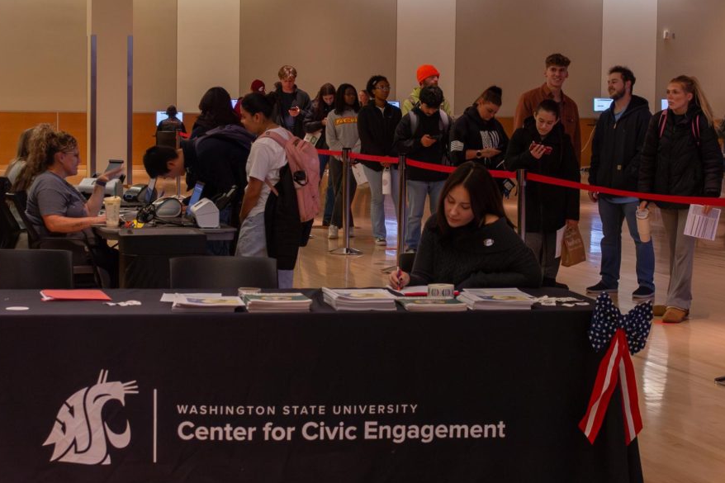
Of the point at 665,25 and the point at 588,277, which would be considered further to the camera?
the point at 665,25

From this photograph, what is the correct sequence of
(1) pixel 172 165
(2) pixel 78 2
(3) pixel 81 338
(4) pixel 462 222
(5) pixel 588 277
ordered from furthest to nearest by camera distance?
(2) pixel 78 2 > (5) pixel 588 277 > (1) pixel 172 165 > (4) pixel 462 222 > (3) pixel 81 338

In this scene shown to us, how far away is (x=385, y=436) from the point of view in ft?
12.4

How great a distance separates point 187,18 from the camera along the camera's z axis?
750 inches

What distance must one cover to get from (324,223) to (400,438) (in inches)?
322

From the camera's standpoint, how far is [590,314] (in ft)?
12.5

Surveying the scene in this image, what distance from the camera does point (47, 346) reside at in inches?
142

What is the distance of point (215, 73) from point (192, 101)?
1.97 ft

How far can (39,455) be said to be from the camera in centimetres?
364

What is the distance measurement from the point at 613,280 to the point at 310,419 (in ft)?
16.0

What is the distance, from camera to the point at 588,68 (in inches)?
841

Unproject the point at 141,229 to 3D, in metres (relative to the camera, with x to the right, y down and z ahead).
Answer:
(-1.13, -0.06, 5.99)

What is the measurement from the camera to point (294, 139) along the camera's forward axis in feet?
18.9

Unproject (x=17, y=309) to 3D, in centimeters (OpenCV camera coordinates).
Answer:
(-108, 21, 368)

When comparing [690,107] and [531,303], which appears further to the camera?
[690,107]

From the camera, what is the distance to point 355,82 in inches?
786

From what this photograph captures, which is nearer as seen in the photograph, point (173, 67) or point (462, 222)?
point (462, 222)

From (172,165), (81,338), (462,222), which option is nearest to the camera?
(81,338)

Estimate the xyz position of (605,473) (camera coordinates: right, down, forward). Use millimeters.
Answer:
(801, 764, 3889)

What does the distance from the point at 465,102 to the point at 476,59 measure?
78cm

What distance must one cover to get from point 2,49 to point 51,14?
0.95 metres

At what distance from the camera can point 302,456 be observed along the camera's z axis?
376 centimetres

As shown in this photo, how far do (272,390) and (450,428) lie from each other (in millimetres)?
592
